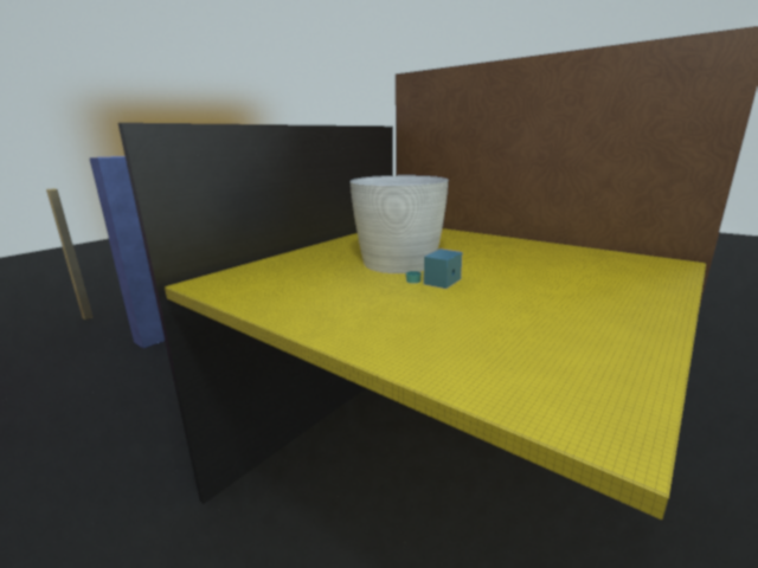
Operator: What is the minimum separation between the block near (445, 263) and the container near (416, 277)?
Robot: 1.2 cm.
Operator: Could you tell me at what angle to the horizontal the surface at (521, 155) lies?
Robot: 90 degrees.
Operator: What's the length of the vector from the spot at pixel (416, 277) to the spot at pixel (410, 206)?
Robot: 15.8 cm.
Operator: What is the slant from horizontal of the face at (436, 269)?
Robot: 90 degrees.
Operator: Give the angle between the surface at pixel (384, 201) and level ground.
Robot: 85 degrees.
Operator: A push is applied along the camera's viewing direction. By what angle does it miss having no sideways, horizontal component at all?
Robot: 70 degrees.
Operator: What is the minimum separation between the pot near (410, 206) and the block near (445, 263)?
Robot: 3.8 cm.
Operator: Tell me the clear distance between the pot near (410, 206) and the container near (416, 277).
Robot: 3.8 cm.
